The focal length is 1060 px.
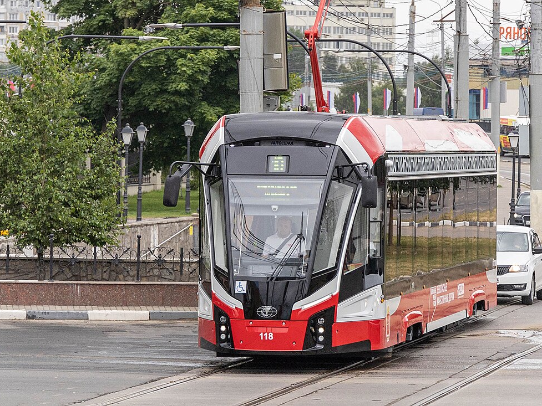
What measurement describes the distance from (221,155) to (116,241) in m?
9.61

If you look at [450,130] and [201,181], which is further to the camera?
[450,130]

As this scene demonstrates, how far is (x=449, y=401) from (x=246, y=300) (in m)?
2.69

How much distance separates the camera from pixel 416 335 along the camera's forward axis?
14.5m

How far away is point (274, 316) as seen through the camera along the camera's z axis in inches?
458

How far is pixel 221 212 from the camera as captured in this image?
12187 millimetres

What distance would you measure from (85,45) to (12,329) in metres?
34.6

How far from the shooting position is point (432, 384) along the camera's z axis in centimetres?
1127

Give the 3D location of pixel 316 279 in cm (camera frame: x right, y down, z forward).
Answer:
(50, 85, 1173)

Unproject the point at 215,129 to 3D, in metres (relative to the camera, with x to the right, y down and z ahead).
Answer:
(-0.67, -0.89, 12.84)

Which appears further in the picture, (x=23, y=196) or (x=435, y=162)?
(x=23, y=196)

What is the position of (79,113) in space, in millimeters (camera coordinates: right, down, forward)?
(-8296, -3884, 45842)

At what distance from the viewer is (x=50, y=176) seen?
2044 centimetres

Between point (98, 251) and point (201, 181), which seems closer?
point (201, 181)

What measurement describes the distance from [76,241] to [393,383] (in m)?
11.1

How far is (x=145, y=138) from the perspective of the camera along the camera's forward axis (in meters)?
38.6

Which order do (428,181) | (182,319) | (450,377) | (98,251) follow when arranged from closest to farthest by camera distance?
(450,377), (428,181), (182,319), (98,251)

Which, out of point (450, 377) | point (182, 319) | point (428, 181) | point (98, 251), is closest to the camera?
point (450, 377)

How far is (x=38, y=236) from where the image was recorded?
20.5 meters

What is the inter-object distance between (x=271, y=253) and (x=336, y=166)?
1.28m

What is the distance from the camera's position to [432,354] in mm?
14165

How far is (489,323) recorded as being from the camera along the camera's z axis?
18.3 metres

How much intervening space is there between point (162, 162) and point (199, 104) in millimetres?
5186
